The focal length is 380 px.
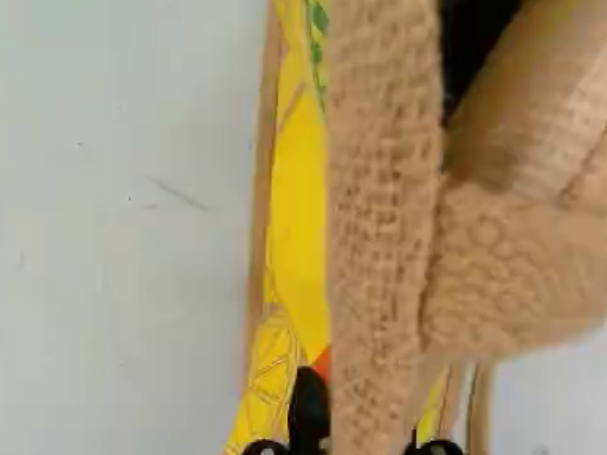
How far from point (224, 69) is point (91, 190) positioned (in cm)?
18.0

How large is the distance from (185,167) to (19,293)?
240 millimetres

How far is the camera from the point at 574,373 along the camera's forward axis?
0.349 m

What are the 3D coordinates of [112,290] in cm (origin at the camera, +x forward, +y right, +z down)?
(42.7, -20.4, 7.0)

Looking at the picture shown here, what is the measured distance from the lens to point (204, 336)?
0.417 metres

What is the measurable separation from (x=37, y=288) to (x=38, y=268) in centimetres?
2.4

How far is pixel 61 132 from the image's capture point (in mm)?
414

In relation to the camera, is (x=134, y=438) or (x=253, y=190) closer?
(x=253, y=190)

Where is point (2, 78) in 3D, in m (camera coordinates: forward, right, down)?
(0.417, -0.283, -0.136)

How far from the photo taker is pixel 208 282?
409 mm

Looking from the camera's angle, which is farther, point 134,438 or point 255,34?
point 134,438

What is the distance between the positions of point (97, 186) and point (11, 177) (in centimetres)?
9.0

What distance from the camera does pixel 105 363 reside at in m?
0.440

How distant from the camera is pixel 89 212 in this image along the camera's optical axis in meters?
0.420

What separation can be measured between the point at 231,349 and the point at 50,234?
8.69 inches

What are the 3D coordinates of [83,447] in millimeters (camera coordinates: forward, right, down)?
(460, -273, 273)

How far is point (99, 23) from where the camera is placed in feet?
1.296

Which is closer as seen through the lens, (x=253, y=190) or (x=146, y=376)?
(x=253, y=190)

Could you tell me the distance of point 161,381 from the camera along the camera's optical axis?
0.432 metres

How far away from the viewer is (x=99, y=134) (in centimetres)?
40.8

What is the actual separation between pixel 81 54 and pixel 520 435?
0.586 meters
